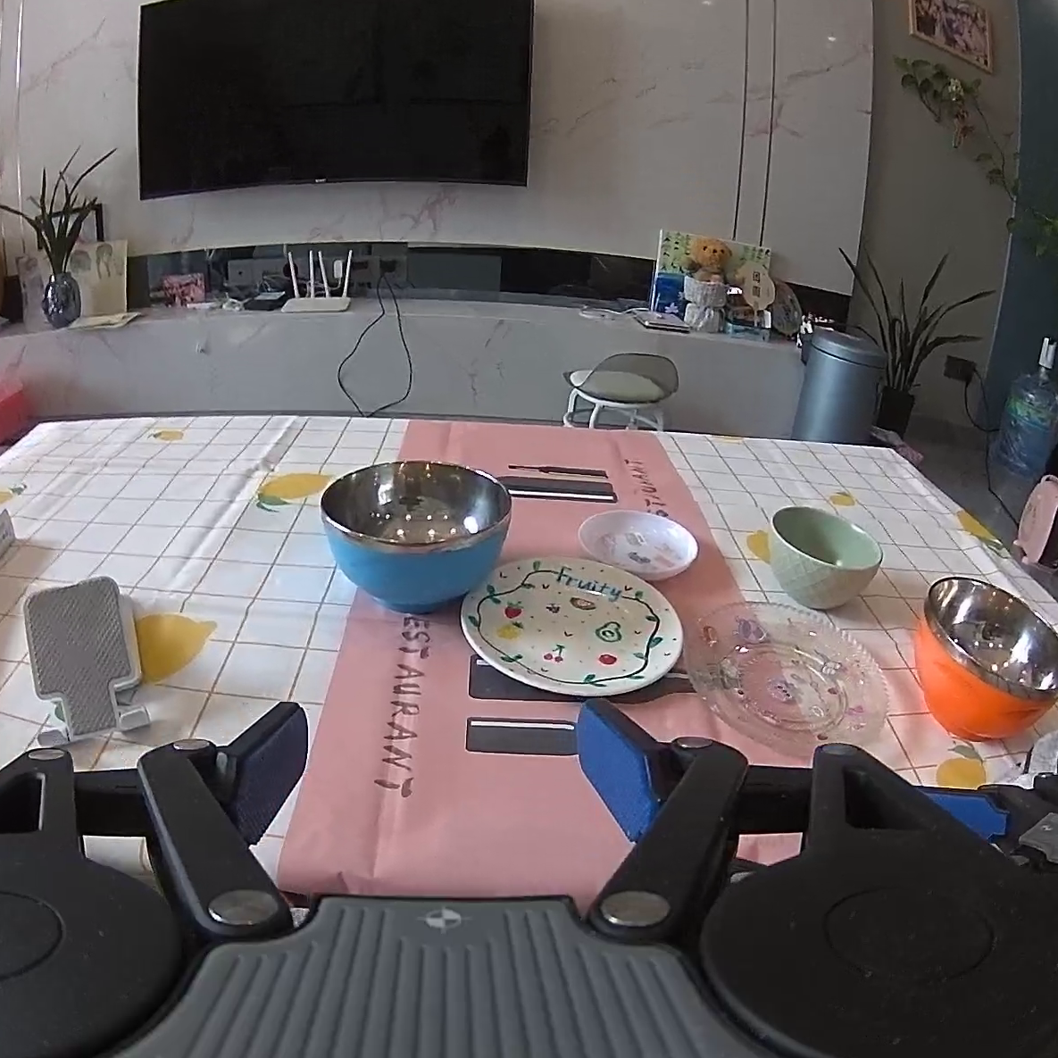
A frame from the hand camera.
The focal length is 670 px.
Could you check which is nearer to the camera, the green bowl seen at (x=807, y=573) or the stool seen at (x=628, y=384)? The green bowl.
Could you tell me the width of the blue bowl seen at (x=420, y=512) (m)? 0.113 metres.
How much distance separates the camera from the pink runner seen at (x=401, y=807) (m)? 0.319 metres.
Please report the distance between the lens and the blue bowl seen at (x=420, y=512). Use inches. 19.1 inches.
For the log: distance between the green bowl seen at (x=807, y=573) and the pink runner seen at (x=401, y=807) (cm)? 33.7 centimetres.
